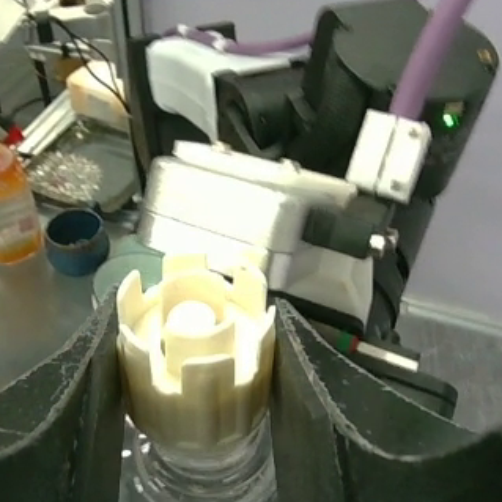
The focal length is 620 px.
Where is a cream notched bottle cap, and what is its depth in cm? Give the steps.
Pixel: (195, 345)
Opposite edges: (195, 255), (195, 449)
Size in the image = 449 − 255 = 194 px
True size ≈ 3.8 cm
Distance from the camera = focal length × true size / size in the image = 620 × 3.8 / 194 = 12.1 cm
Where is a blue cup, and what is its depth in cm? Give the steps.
Pixel: (76, 235)
Opposite edges: (74, 210), (80, 276)
Size in the image = √((80 − 74)² + (276 − 210)²) = 66 px
True size ≈ 9.1 cm
Distance from the camera = focal length × true size / size in the image = 620 × 9.1 / 66 = 85.5 cm
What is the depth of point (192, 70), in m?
0.400
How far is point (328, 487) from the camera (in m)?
0.073
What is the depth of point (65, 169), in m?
0.976
